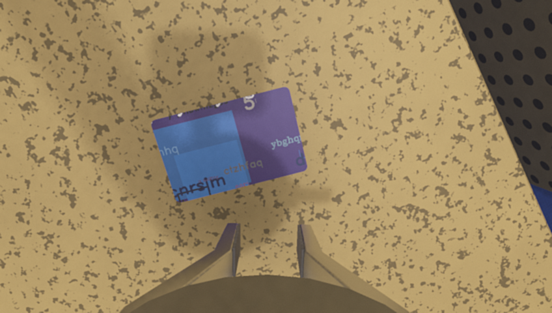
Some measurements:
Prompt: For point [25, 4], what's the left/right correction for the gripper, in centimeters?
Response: Left 13.5 centimeters

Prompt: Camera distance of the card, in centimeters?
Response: 21.6 centimeters

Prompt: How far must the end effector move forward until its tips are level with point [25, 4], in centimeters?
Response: 7.6 centimeters

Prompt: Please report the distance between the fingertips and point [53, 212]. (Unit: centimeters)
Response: 15.6 centimeters

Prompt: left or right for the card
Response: Left

